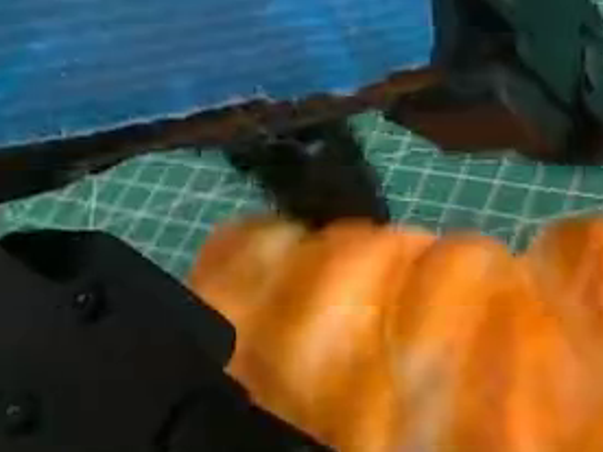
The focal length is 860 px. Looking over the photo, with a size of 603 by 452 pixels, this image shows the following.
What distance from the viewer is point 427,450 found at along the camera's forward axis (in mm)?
134

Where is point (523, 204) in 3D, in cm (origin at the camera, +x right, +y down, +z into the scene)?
(5.4, -0.5, 20.2)

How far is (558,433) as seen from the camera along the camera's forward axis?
127mm

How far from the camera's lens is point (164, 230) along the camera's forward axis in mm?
239

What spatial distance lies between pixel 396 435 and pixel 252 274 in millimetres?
40

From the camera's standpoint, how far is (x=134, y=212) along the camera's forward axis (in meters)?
0.247

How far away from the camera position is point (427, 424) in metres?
0.134

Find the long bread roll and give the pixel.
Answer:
[475,391]

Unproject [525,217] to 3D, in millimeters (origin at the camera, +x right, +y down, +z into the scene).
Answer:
(53, -2, 200)

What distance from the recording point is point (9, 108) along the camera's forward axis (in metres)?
0.061

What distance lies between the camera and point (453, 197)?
0.693ft

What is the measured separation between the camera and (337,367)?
141 mm
